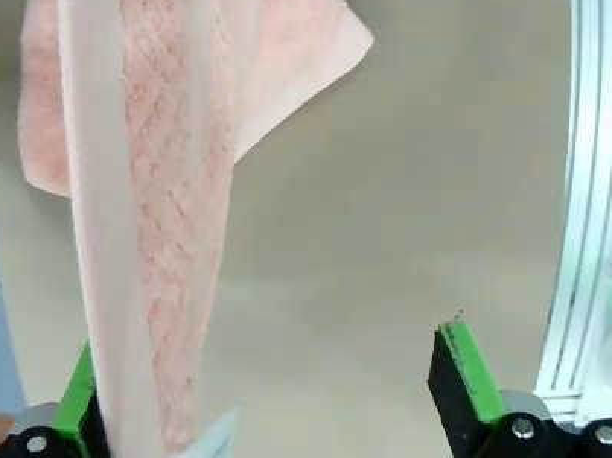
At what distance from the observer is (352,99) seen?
47.8 cm

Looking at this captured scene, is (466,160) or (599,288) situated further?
(599,288)

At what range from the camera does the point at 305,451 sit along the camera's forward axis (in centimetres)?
59.7

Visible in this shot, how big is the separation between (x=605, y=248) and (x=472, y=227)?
0.278 metres

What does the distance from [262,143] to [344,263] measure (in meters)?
0.137

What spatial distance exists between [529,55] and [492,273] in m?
0.209

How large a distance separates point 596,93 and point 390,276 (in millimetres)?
347

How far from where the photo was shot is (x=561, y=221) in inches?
19.59

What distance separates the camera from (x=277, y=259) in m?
0.528

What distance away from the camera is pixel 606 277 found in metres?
0.663

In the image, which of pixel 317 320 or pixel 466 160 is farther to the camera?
pixel 317 320

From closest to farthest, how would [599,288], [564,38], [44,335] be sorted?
[564,38], [44,335], [599,288]

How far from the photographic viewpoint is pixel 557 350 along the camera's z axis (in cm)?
70.2

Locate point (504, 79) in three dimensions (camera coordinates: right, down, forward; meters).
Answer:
(0.180, -0.131, 0.463)

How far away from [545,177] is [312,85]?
23.6cm

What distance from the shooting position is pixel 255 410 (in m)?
0.583

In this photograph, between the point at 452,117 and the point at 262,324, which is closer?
the point at 452,117

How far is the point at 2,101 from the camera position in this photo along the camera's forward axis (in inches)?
19.68

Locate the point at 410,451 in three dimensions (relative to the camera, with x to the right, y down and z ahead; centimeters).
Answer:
(12.0, 25.4, 58.9)

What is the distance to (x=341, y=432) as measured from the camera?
58.6 cm

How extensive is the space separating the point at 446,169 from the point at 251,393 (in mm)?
308

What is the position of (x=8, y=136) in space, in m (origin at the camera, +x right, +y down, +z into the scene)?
(-0.310, -0.093, 0.511)

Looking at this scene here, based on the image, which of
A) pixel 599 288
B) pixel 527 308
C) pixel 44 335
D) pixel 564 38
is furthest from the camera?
pixel 599 288
